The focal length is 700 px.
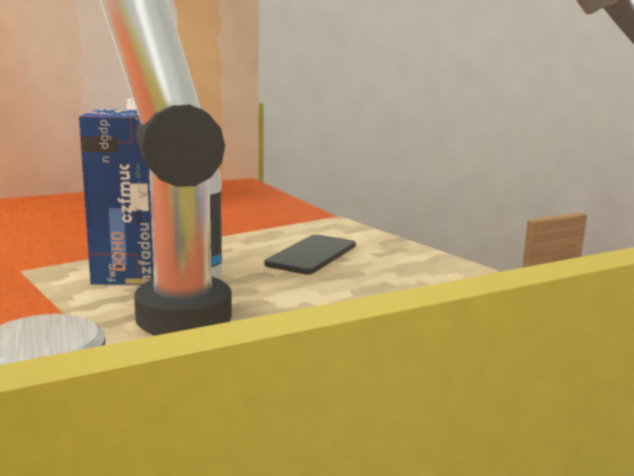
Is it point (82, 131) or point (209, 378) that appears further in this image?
point (82, 131)

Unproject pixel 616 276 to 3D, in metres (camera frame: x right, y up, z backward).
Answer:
(0.152, -0.019, -0.358)

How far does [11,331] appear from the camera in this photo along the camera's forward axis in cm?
43.1

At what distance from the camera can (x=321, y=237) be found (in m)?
1.004

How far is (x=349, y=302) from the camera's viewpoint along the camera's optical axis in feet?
0.984

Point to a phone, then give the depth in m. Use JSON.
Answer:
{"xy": [310, 254], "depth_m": 0.927}

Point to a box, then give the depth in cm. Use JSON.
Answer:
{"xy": [116, 198], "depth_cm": 79.2}

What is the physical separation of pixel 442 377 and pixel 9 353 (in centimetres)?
24.8

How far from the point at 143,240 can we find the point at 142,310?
140 millimetres

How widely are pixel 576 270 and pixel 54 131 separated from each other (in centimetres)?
107.3

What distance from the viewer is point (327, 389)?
0.933 ft

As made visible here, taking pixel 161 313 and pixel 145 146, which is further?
pixel 161 313

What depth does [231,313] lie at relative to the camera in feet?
2.378

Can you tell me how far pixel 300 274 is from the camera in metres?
0.876

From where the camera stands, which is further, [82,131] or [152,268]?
[152,268]

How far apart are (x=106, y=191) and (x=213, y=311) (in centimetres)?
20.9

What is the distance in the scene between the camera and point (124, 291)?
0.804 metres

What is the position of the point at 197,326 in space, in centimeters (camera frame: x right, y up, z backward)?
(-11.6, -8.6, -68.3)

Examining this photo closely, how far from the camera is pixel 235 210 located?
1175mm
